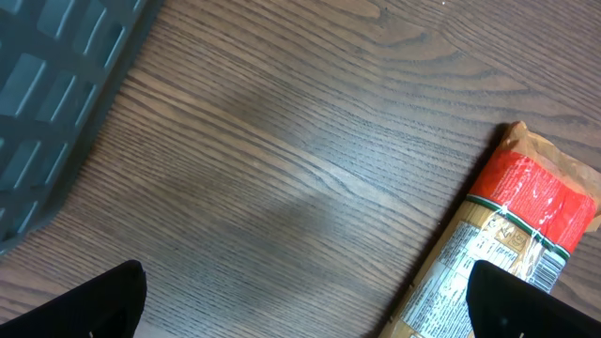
the packet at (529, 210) left or right of hand:
right
distance from fingertips to the barcode:
8.2 in
depth of the packet:
8.0 in
